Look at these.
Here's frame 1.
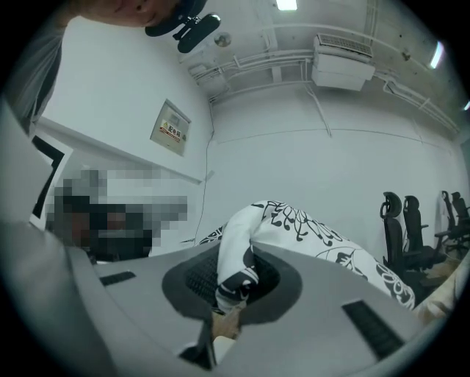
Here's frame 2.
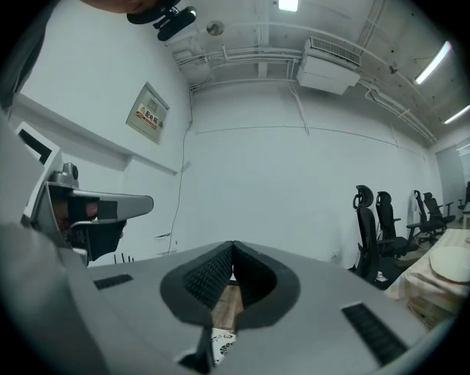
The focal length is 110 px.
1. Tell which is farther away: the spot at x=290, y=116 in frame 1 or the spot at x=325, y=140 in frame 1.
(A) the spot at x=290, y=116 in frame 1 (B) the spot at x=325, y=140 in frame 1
(A)
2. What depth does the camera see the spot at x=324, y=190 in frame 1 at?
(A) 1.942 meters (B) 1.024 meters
(B)
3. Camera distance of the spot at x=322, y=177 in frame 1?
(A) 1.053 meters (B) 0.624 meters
(A)
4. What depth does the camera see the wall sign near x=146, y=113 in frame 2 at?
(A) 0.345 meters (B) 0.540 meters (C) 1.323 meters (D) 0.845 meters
(D)
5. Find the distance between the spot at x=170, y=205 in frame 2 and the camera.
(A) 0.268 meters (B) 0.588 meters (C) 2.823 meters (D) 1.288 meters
(D)
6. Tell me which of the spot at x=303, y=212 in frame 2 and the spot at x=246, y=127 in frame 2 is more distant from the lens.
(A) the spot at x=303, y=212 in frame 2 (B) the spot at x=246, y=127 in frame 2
(B)
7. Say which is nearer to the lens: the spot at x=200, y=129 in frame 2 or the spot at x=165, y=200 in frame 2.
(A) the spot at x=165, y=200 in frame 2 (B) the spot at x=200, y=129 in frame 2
(A)
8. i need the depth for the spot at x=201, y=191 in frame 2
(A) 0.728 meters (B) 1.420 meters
(B)
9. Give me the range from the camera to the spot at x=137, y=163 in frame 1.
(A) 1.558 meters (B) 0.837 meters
(B)
